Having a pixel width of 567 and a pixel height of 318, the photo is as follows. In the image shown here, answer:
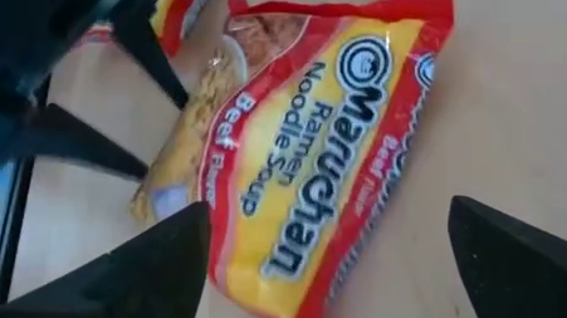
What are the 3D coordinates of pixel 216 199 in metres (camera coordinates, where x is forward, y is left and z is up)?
(0.164, 0.027, -0.016)

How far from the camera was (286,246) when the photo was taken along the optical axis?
146 mm

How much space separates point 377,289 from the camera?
0.143 m

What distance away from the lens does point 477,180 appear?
5.41 inches

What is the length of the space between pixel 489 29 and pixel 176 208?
0.491ft

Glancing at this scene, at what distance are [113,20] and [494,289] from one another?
0.189 metres

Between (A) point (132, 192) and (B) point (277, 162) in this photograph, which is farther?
(A) point (132, 192)

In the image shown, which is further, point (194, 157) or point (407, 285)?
point (194, 157)

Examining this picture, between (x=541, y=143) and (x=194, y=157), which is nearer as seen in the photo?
(x=541, y=143)

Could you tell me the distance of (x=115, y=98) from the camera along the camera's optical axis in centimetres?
28.9

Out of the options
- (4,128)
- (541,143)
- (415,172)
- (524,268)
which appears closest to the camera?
(524,268)

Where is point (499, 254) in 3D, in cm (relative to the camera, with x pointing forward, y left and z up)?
(8.4, -4.5, -2.0)

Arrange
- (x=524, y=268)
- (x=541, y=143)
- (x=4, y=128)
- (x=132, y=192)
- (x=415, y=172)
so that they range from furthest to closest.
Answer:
1. (x=132, y=192)
2. (x=4, y=128)
3. (x=415, y=172)
4. (x=541, y=143)
5. (x=524, y=268)

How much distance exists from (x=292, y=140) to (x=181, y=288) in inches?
3.35

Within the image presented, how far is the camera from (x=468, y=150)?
0.142 meters

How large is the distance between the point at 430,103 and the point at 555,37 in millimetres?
47

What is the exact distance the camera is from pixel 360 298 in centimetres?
14.5

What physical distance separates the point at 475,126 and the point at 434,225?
38mm

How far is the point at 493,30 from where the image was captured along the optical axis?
15.2cm

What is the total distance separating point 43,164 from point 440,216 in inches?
11.70

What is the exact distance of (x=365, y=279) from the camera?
0.483 ft

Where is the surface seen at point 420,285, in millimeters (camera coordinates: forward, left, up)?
(136, -46, -42)

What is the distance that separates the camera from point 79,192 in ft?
0.892
